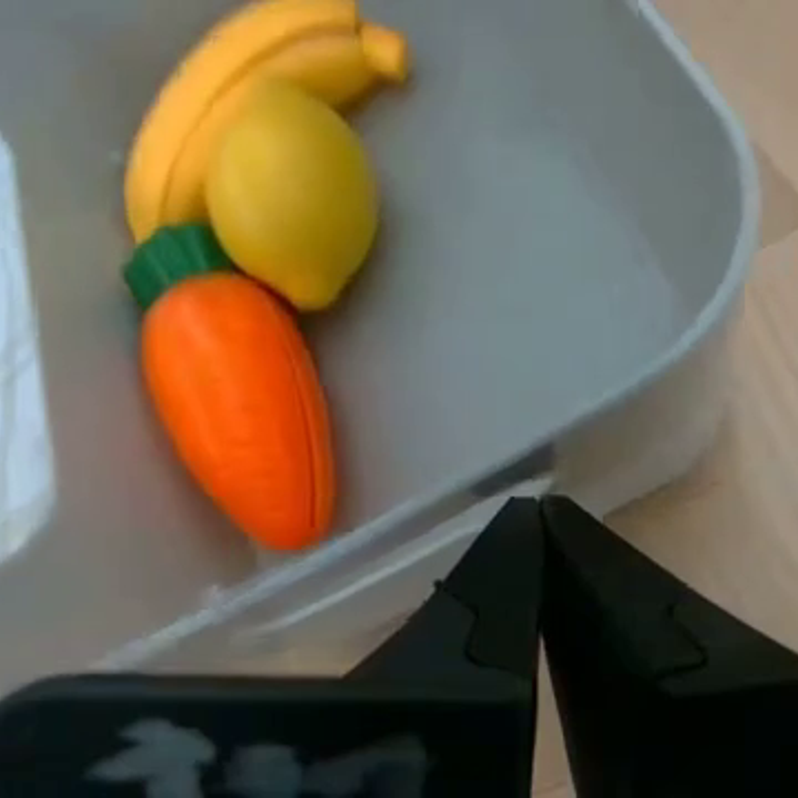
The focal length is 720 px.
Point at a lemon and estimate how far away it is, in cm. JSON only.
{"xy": [291, 187], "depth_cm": 16.9}
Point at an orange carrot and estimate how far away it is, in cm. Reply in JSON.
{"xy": [231, 377], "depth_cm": 16.0}
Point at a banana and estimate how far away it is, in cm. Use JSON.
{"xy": [300, 43], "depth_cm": 19.5}
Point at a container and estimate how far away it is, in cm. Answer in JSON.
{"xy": [517, 344], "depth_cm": 17.3}
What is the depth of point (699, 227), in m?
0.153
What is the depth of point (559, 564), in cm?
8.3
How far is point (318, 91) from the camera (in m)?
0.200
